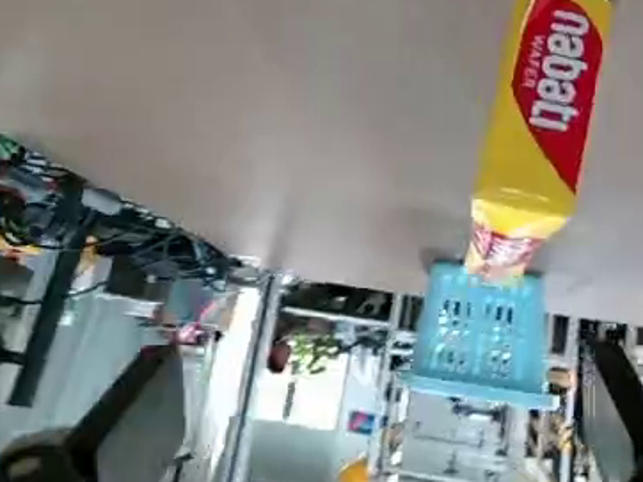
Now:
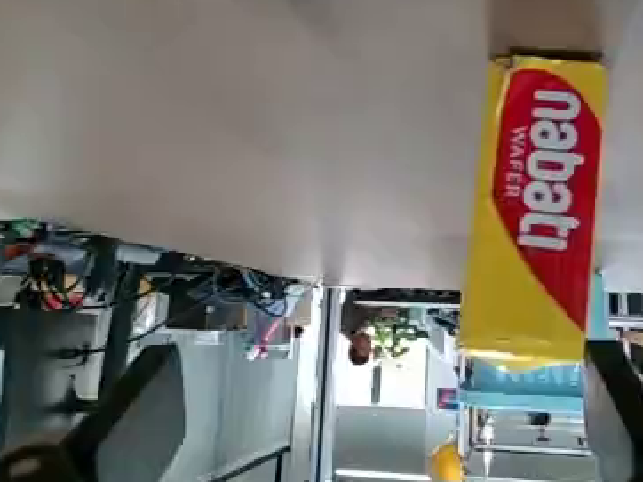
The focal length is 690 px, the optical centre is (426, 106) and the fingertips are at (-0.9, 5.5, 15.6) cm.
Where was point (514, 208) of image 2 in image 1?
[529, 95]
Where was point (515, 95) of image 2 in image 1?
[539, 10]
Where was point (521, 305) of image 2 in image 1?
[525, 168]
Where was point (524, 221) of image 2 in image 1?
[536, 106]
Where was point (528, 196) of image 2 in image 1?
[541, 88]
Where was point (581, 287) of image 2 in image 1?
[574, 160]
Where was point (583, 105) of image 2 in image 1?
[591, 26]
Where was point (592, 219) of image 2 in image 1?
[589, 112]
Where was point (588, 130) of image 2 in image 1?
[593, 45]
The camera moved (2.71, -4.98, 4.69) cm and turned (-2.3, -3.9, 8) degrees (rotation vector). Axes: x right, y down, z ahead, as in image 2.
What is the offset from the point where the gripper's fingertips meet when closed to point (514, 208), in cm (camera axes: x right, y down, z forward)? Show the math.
Same point in image 1: (529, 95)
Lens distortion: small
Corrected for the turn = (529, 95) rotated by (2.3, 3.9, -8) degrees = (573, 49)
Disparity in y = 49 - 208 = -159 px
Pixels from centre = 49 - 106 = -57 px
Depth = (focal length · move down - pixels from centre · move ahead) / disparity = (690 · (-4.98) - (-57) · 4.69) / (-159) = (-3436.2 - (-267.33)) / (-159) = -3168.87 / (-159) = 19.9 cm
Right of the camera = (x - centre x) · depth / focal length = (514 - 426) · 19.9 / 690 = 2.5 cm
Down from the camera = (y - centre y) · depth / focal length = (208 - 106) · 19.9 / 690 = 2.9 cm
Offset = (right, down, depth) - fingertips = (2.5, 2.9, 19.9) - (-0.9, 5.5, 15.6) = (3.4, -2.6, 4.3) cm
Would closing now pinch that exact spot? no
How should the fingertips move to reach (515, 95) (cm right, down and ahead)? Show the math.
Same point in image 1: (539, 10)
Lens distortion: small
Corrected for the turn = (539, 10) rotated by (2.3, 3.9, -8) degrees = (572, -38)
Disparity in y = -38 - 95 = -133 px
Pixels from centre = -38 - 106 = -144 px
Depth = (focal length · move down - pixels from centre · move ahead) / disparity = (690 · (-4.98) - (-144) · 4.69) / (-133) = (-3436.2 - (-675.36)) / (-133) = -2760.84 / (-133) = 20.8 cm
Right of the camera = (x - centre x) · depth / focal length = (515 - 426) · 20.8 / 690 = 2.7 cm
Down from the camera = (y - centre y) · depth / focal length = (95 - 106) · 20.8 / 690 = -0.3 cm
Offset = (right, down, depth) - fingertips = (2.7, -0.3, 20.8) - (-0.9, 5.5, 15.6) = (3.6, -5.8, 5.2) cm
Would closing now pinch that exact spot? no
